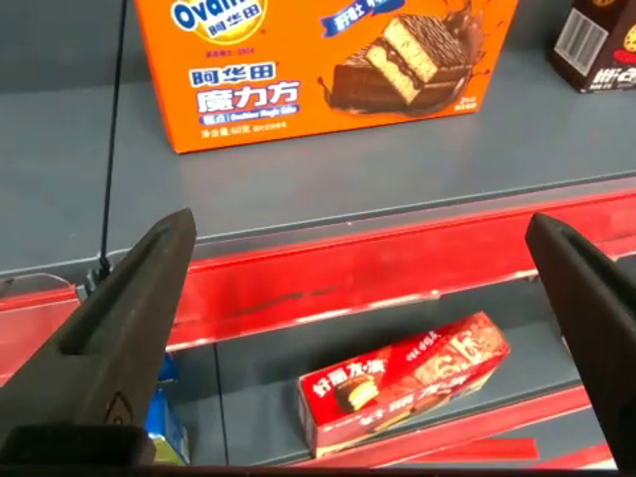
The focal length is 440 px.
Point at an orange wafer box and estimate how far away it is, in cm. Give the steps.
Location: (322, 66)
Edges: (153, 76), (490, 76)
Span in pixels = 490 − 153 = 337 px
True span ≈ 17.7 cm
Distance = focal length × true span ÷ span in pixels = 440 × 17.7 ÷ 337 = 23.1 cm
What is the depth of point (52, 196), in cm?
20.6
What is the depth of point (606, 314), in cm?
8.8
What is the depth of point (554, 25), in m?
0.339
